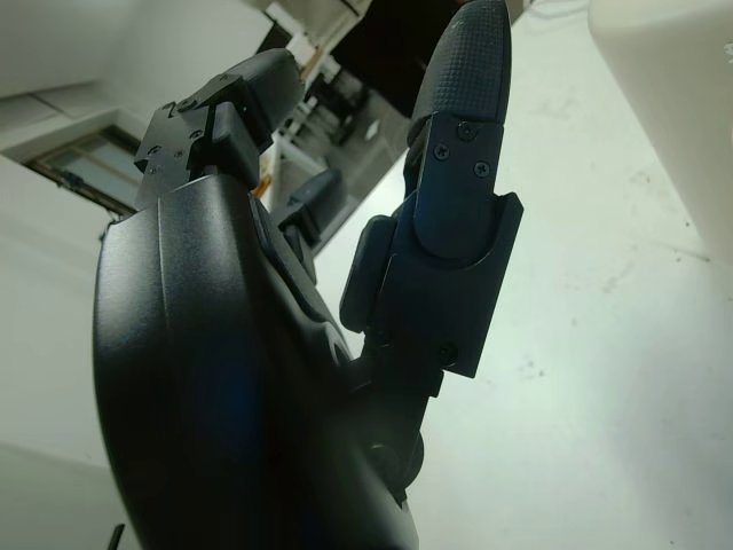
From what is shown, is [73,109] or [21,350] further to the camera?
[73,109]

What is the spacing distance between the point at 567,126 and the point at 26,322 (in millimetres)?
2552

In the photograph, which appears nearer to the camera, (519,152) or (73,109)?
(519,152)

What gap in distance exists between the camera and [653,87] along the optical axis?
0.380 ft

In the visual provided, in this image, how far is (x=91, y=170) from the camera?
3.319m

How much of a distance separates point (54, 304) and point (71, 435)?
34.18 inches

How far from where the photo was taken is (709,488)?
0.491 feet

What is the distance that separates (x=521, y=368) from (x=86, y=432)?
2.094 metres

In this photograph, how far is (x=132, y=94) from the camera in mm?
3836

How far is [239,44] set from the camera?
3.488m

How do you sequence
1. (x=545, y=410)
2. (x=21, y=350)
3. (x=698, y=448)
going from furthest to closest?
(x=21, y=350) → (x=545, y=410) → (x=698, y=448)

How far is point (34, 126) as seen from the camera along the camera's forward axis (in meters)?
3.010

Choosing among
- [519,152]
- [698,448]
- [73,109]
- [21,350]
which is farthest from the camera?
[73,109]

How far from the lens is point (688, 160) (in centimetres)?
13.7

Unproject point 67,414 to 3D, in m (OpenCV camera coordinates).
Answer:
(-1.404, 0.716, 1.617)

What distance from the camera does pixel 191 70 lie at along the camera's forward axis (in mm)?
3660

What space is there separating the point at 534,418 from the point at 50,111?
183.57 inches

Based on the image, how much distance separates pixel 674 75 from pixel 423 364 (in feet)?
0.407

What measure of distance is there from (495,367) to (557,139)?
234 millimetres

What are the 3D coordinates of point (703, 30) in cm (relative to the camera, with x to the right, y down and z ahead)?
(9.5, -6.5, 8.8)

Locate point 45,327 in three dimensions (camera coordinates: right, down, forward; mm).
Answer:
(-1744, 341, 1871)

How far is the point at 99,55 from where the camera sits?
351.3 cm

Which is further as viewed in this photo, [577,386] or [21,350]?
[21,350]
